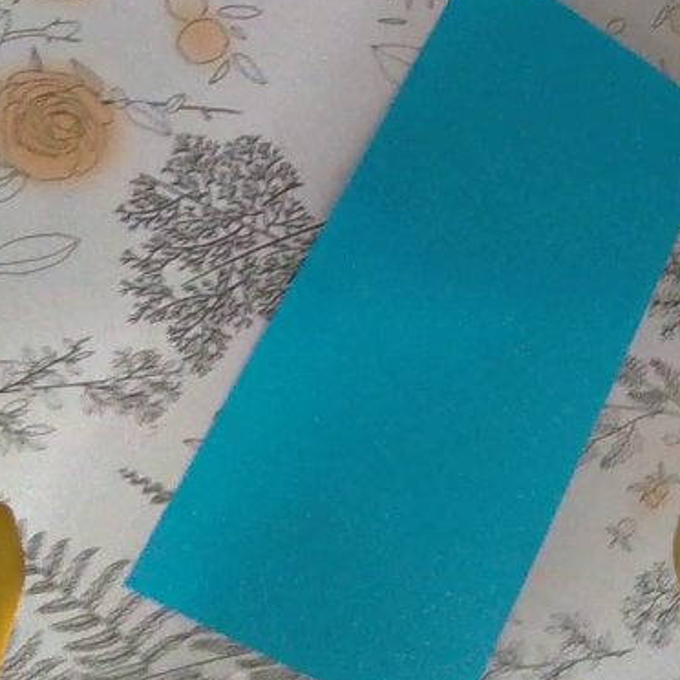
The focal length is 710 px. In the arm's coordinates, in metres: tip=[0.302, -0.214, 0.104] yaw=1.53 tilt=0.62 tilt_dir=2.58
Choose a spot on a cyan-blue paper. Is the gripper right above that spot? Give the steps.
Cyan-blue paper: at (353, 525)
Spot straight below the gripper: (227, 435)
Offset right in the image ≈ 0.033 m
Offset up in the image ≈ -0.026 m
Image right, in the arm's axes = (cos(yaw), sin(yaw)) = (cos(1.53), sin(1.53)) = (0.041, 0.999)
Image up, in the arm's axes = (-sin(yaw), cos(yaw)) = (-0.999, 0.041)
Move = offset right · image right + offset up · image up = 0.033 · (0.041, 0.999) + (-0.026) · (-0.999, 0.041) = (0.027, 0.032) m
Goal = tip + move = (0.302, -0.214) + (0.027, 0.032) = (0.329, -0.182) m
Length of the move = √(0.027² + 0.032²) = 0.042 m
Lined up (within 0.02 m)? 0.042 ≥ 0.02, so no
